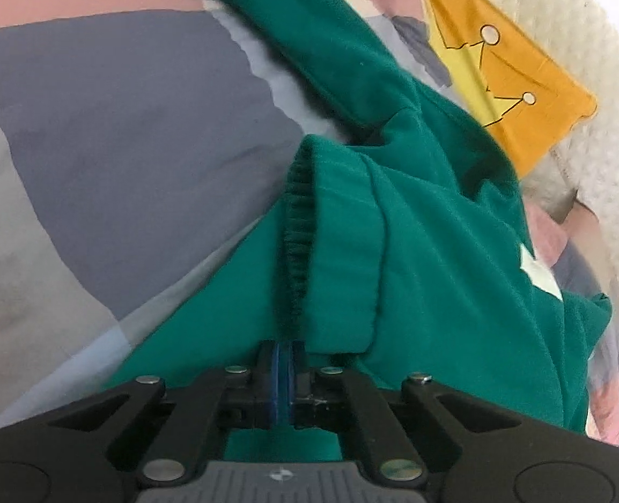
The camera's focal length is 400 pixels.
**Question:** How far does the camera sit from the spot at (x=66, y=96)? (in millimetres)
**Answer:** 141 mm

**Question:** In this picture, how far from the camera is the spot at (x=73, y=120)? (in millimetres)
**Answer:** 140 mm

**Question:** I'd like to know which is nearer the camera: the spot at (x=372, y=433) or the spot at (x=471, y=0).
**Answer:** the spot at (x=372, y=433)

